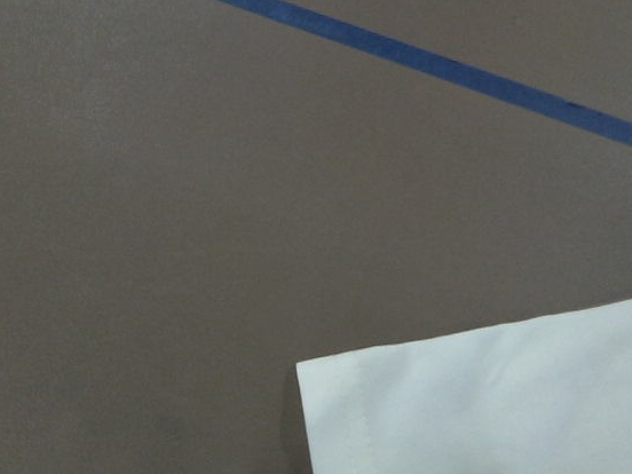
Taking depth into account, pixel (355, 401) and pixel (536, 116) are 123 mm apart.
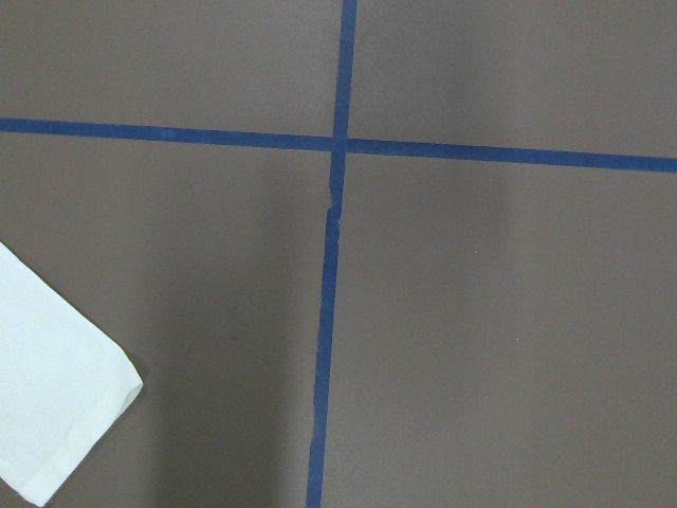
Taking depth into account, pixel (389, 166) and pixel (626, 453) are 250 mm apart.
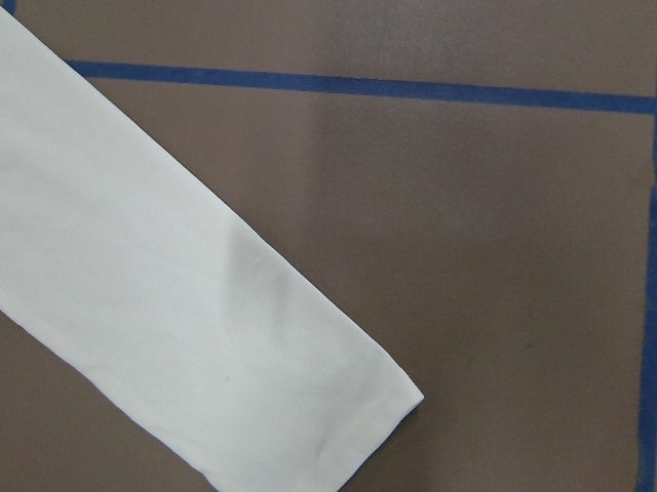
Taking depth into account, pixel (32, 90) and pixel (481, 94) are 275 mm apart.
